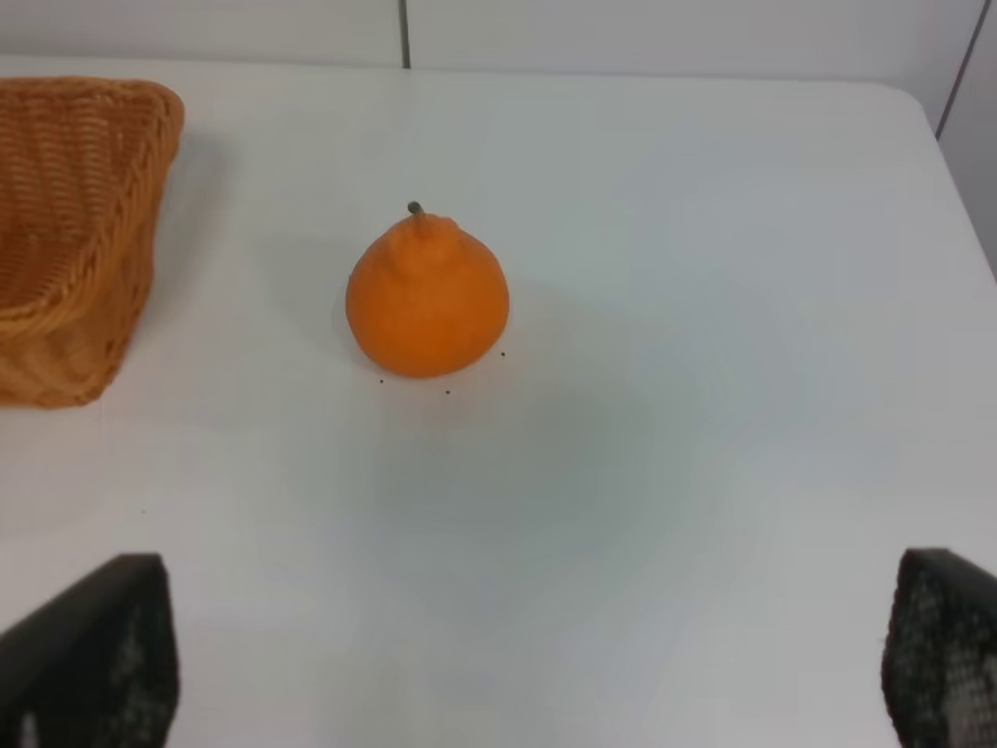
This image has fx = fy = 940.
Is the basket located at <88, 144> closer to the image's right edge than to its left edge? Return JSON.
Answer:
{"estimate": "no"}
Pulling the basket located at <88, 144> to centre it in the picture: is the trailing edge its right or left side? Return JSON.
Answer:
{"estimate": "left"}
